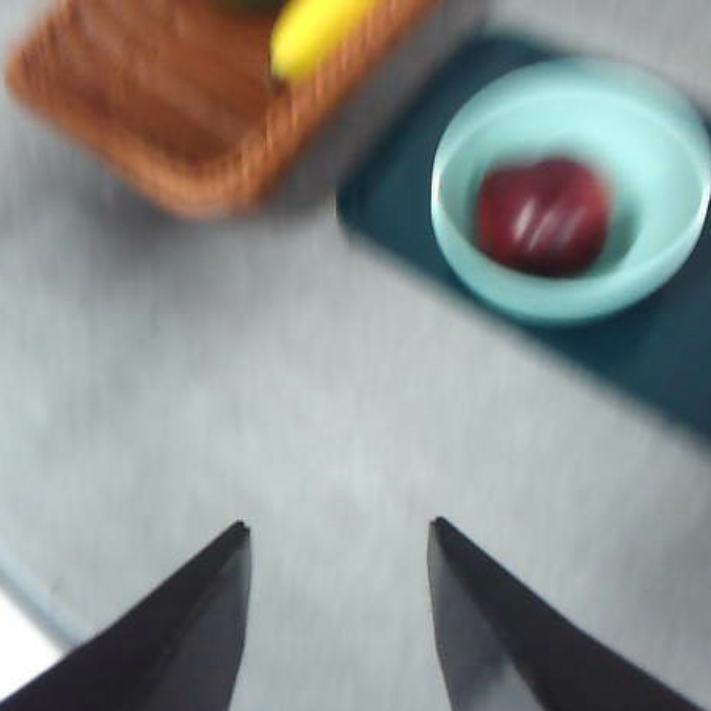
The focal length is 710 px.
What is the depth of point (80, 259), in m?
0.429
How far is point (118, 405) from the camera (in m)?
0.392
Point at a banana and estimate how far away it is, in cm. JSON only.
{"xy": [311, 27], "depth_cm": 38.5}
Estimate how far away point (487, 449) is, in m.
0.344
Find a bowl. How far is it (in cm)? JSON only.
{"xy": [600, 113], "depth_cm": 33.8}
